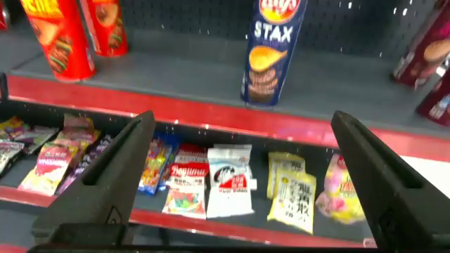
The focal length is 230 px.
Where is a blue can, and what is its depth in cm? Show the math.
Location: (273, 48)
Edges: (247, 46), (292, 54)
Span in pixels = √((292 − 247)² + (54 − 46)²) = 46 px
Physical span ≈ 6.3 cm
Distance from the camera = focal length × physical span ÷ span in pixels = 230 × 6.3 ÷ 46 = 31.5 cm
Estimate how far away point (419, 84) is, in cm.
49.3
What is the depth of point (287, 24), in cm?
28.8
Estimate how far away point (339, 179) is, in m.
0.642
